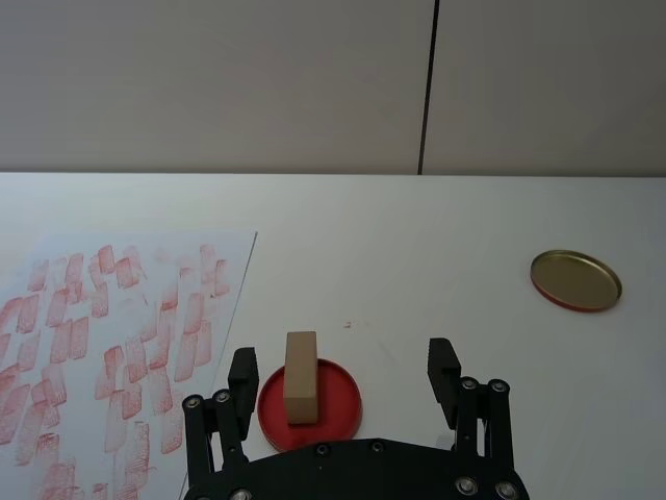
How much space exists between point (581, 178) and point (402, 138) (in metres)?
0.20

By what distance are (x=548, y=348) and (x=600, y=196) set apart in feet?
0.70

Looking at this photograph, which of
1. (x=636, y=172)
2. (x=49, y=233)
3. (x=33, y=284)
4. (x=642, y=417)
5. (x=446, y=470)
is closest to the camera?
(x=446, y=470)

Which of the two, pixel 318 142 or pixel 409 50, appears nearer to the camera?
pixel 409 50

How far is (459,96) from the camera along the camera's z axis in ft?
1.29

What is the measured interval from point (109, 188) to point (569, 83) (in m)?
0.48

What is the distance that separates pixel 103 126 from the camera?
1.467 feet

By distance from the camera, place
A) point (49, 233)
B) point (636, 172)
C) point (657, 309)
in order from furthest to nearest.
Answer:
point (636, 172), point (49, 233), point (657, 309)

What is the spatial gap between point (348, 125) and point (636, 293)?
29.8 cm

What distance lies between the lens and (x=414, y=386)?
27.3cm

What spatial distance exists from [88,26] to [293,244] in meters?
0.28

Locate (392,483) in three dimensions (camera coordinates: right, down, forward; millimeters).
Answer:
(16, 60, 105)

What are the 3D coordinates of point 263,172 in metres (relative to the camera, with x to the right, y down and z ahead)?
(-0.078, -0.090, 0.472)

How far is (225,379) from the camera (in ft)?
0.92

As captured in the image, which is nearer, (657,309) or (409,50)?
(657,309)

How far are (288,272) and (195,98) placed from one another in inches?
8.38

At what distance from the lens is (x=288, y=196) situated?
0.43 m

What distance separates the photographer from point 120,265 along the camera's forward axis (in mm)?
365

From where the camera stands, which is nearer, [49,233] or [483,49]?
[483,49]

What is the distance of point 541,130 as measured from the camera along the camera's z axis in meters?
0.41

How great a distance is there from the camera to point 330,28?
1.195ft

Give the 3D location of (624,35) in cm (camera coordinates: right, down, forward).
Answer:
(25.0, -18.3, 34.6)

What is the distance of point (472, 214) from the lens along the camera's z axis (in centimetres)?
40.3
